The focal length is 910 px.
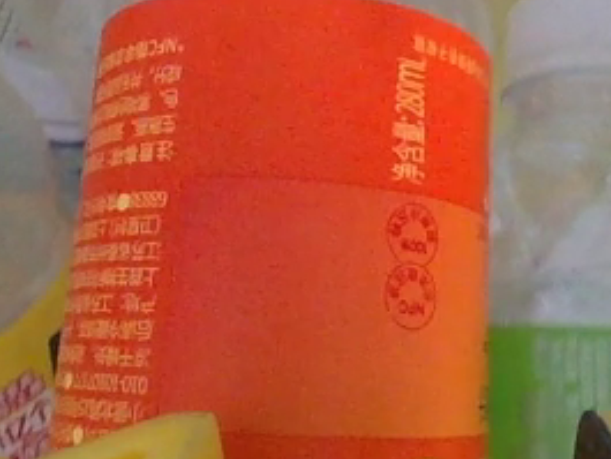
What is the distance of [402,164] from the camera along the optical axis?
106 mm

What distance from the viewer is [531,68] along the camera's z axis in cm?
16.2

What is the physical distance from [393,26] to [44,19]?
0.297 ft

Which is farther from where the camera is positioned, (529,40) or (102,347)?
(529,40)

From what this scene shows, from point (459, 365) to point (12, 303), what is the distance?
9.8cm

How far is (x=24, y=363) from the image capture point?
179mm

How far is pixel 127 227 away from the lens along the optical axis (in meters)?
0.11

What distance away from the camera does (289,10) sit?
10.5 centimetres

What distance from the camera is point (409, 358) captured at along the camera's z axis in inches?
4.08

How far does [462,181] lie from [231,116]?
0.03 meters

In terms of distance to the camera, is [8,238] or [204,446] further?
[8,238]

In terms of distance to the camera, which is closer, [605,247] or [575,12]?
[605,247]

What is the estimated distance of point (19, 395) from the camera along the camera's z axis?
0.18 metres

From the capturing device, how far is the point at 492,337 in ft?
0.45

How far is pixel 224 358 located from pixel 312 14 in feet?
0.13

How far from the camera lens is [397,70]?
107 millimetres

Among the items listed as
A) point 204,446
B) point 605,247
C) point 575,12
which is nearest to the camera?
point 204,446

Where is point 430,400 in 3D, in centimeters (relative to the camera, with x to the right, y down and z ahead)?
(1.4, 1.9, 10.5)

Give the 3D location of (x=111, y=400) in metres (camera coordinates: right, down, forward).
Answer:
(-0.021, 0.019, 0.106)

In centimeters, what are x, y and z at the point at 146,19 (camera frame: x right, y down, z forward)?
(-1.9, -2.6, 11.1)

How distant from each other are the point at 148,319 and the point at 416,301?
0.03 meters

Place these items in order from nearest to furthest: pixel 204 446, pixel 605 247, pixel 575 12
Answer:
pixel 204 446
pixel 605 247
pixel 575 12
